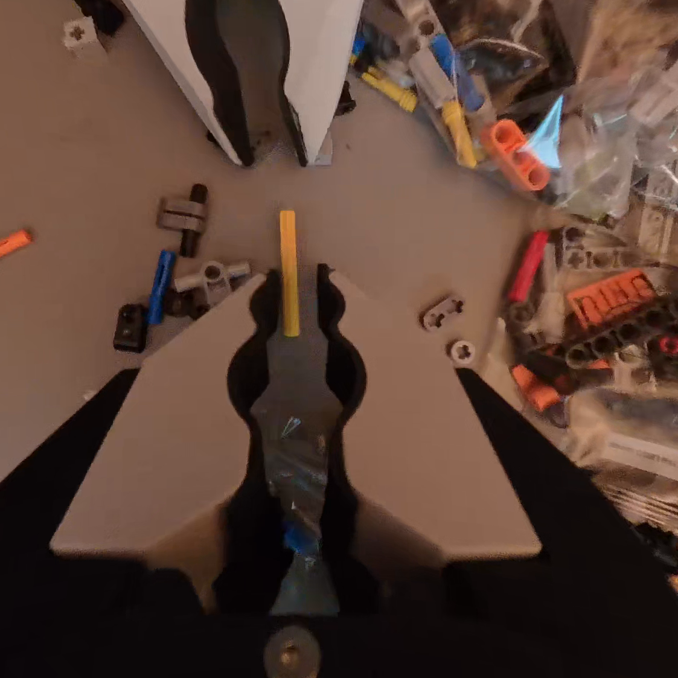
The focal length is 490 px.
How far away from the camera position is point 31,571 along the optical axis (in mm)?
59

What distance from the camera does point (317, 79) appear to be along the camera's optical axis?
12.1cm

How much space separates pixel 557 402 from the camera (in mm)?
154

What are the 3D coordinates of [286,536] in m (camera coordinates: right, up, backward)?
(-0.017, -0.061, -0.151)

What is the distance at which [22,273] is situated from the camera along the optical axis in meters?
0.153

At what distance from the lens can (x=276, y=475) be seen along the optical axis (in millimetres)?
157

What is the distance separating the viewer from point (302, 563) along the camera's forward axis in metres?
0.155

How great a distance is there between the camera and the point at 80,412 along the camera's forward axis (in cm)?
8.1

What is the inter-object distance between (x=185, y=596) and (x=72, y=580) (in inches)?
0.58

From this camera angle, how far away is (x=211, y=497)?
0.069 metres

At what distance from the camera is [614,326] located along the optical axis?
0.492 feet

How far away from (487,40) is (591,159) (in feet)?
0.151

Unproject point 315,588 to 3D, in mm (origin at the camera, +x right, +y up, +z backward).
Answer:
(-8, -78, -155)

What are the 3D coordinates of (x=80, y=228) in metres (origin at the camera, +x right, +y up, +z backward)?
(-0.087, 0.037, -0.154)

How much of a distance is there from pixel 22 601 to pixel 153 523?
0.017 m
